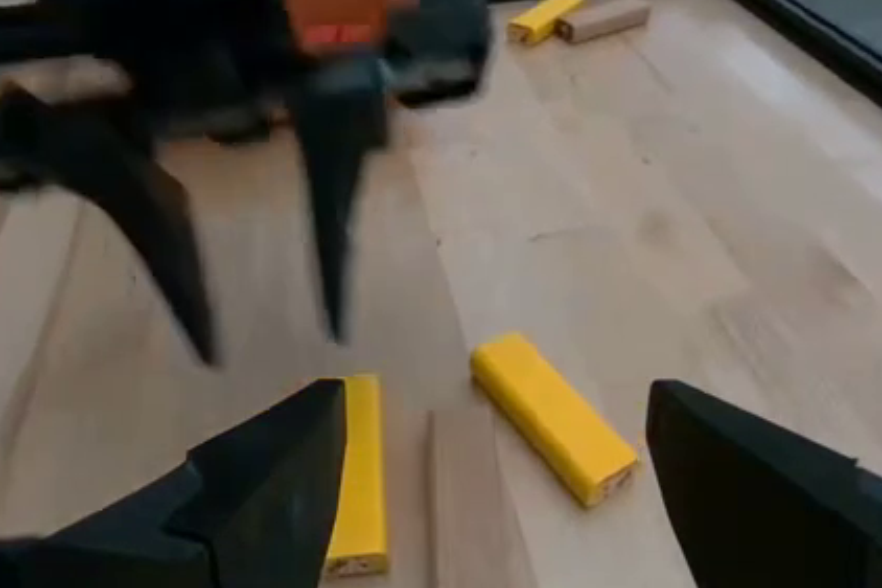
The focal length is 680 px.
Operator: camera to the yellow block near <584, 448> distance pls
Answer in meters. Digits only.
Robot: 0.238
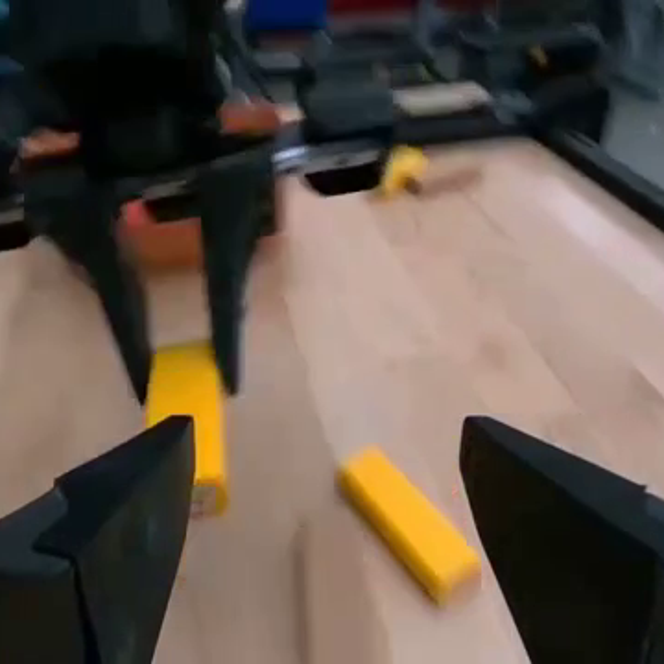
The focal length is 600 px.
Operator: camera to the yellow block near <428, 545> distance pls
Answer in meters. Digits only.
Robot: 0.250
